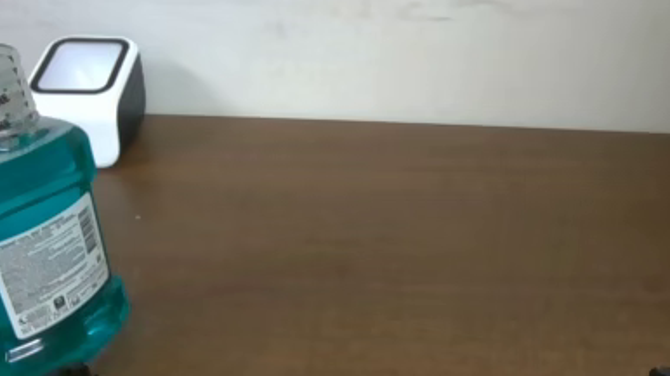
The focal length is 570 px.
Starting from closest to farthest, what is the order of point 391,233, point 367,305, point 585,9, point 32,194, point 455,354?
point 32,194, point 455,354, point 367,305, point 391,233, point 585,9

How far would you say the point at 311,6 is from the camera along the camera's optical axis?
1.906 ft

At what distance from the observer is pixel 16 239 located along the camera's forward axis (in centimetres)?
26.6

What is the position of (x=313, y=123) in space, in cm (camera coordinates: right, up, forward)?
(-2.3, 7.1, 62.8)

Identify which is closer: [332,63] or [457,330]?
[457,330]

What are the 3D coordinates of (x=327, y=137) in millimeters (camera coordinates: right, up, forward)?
(-7, 53, 596)

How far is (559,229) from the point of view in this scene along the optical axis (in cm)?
44.9

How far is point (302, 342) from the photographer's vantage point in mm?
340

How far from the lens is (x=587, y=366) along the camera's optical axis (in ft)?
1.054

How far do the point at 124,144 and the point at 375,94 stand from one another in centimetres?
26.6

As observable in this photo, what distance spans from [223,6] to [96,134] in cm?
18.6

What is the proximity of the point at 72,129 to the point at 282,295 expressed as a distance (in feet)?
0.547

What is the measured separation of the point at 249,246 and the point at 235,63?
26.7cm

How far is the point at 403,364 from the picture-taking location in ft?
1.061

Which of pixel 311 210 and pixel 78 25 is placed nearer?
pixel 311 210

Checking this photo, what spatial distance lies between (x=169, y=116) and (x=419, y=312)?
15.81 inches

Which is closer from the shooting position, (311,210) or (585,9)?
(311,210)

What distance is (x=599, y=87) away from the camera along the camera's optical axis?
0.609 meters

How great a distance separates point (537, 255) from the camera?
0.418 metres

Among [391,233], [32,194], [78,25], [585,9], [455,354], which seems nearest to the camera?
[32,194]

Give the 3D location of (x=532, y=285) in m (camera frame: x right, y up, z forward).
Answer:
(0.138, -0.068, 0.387)

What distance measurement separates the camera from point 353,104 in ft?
2.081

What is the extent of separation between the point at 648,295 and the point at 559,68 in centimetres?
30.4
